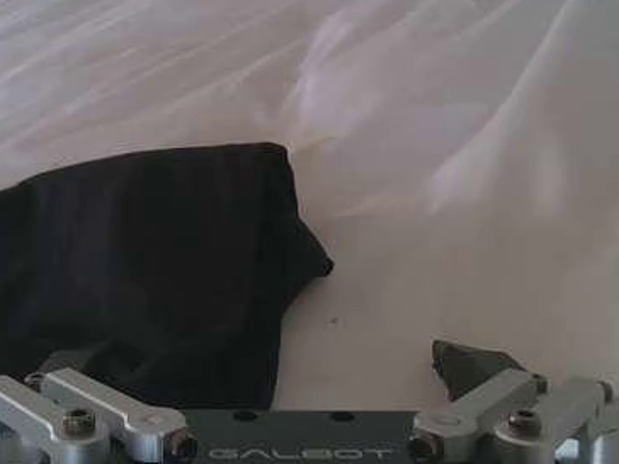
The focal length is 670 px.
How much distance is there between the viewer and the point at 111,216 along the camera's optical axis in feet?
0.851

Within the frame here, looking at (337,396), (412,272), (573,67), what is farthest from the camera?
(573,67)

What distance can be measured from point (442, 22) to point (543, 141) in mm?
149

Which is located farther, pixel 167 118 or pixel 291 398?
pixel 167 118

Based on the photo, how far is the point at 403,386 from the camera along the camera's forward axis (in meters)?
0.208

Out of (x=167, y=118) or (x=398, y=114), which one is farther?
(x=167, y=118)

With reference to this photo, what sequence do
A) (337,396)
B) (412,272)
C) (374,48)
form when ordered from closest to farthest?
(337,396) → (412,272) → (374,48)

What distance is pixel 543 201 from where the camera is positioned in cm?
25.7

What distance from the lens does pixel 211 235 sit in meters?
0.254

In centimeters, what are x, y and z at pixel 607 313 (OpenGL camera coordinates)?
(9.0, -2.5, -21.2)

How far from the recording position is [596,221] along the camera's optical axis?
243mm

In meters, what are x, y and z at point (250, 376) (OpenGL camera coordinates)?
(-0.019, -0.047, -0.219)

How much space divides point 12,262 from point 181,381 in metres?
0.110

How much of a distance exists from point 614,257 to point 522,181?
0.169 feet

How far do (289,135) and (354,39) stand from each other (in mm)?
116

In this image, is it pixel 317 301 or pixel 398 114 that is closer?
pixel 317 301

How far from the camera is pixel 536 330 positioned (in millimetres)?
214

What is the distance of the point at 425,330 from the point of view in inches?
8.81

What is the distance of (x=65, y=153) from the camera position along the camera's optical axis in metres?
0.398

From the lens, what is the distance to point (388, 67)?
38.0 cm

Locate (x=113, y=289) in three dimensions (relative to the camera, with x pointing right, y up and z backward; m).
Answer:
(-0.071, -0.021, -0.237)

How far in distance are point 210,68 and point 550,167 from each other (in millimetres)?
272

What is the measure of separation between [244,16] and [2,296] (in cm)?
37.4
